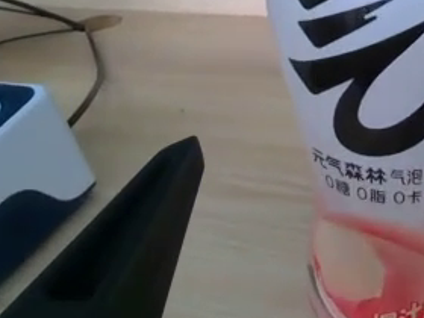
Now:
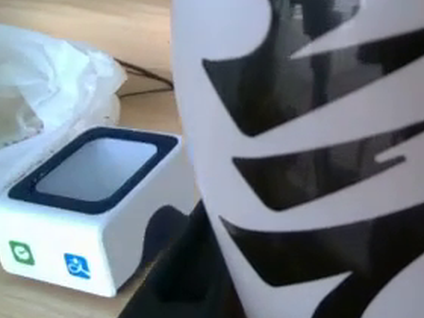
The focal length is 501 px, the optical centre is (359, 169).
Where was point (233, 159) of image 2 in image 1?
moved
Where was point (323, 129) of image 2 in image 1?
moved
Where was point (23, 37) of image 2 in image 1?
out of view
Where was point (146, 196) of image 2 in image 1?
out of view
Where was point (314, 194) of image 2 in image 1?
moved
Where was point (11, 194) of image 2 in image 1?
out of view
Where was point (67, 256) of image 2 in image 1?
out of view
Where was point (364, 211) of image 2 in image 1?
moved
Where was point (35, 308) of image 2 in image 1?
out of view
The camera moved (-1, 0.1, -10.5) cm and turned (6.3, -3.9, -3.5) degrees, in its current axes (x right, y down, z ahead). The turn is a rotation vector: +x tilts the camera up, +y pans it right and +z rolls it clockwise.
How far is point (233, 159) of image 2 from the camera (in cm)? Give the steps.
Match in image 1: it moved, so can't triangulate
Estimated depth ≈ 6.5 cm
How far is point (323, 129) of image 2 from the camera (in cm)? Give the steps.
Match in image 1: it moved, so can't triangulate
Estimated depth ≈ 5.8 cm
